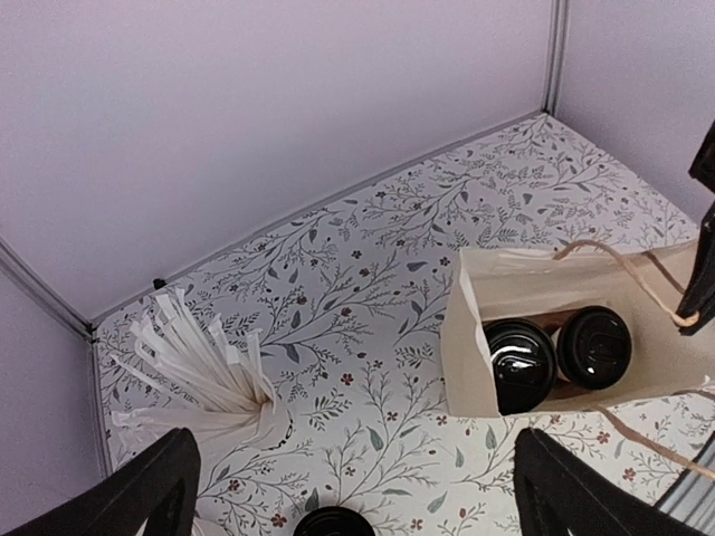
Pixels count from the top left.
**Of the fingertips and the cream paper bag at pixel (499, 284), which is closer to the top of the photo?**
The cream paper bag at pixel (499, 284) is closer to the top edge than the fingertips.

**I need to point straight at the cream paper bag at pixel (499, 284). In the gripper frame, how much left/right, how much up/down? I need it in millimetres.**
The alignment correction needed for the cream paper bag at pixel (499, 284) in the gripper's frame is 114mm right and 51mm down.

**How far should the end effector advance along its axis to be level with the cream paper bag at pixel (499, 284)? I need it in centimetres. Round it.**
Something like 19cm.

